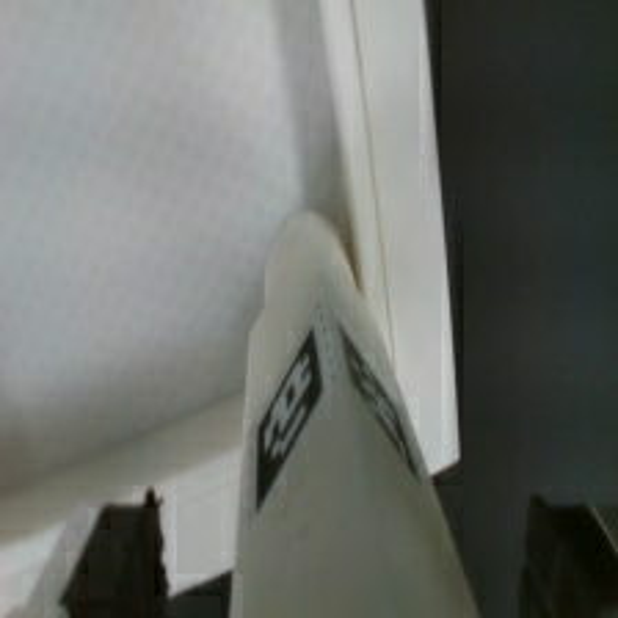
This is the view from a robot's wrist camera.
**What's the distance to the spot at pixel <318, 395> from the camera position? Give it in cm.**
Close to 8.8 centimeters.

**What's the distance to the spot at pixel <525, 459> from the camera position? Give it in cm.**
Close to 20.0 centimeters.

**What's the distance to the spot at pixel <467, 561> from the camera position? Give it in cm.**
Close to 20.8 centimeters.

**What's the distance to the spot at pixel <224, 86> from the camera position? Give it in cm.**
Close to 15.6 centimeters.

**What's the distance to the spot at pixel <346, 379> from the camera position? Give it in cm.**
Close to 8.4 centimeters.

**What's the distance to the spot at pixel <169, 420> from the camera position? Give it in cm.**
Close to 17.9 centimeters.

